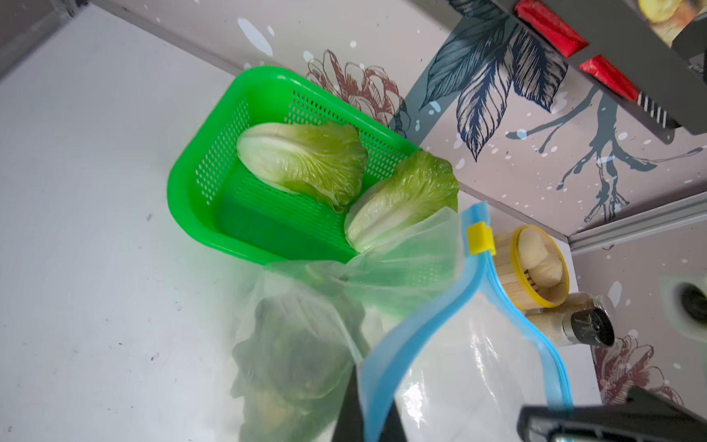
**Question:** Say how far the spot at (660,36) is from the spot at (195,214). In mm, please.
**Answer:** 469 mm

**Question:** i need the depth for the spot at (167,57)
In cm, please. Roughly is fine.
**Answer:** 44 cm

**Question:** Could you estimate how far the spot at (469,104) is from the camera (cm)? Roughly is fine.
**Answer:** 52 cm

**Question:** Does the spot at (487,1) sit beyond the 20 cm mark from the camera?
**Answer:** yes

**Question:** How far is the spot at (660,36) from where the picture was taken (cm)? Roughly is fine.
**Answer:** 23 cm

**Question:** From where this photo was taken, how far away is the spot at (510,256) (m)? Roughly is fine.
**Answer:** 0.54 m

